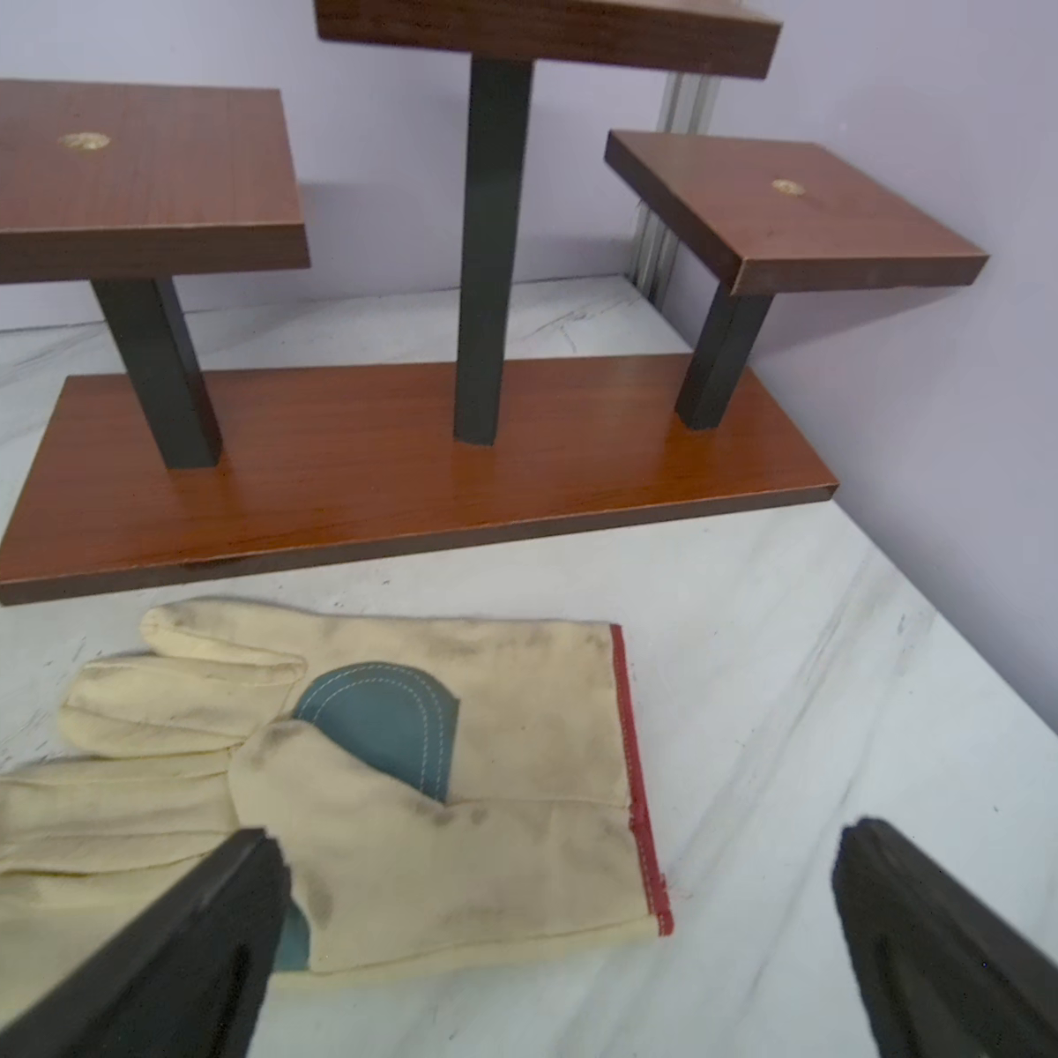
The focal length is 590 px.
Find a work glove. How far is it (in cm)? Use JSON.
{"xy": [427, 751], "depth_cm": 24.9}
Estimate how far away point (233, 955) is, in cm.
8.4
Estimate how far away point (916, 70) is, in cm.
31.9
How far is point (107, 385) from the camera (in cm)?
35.6
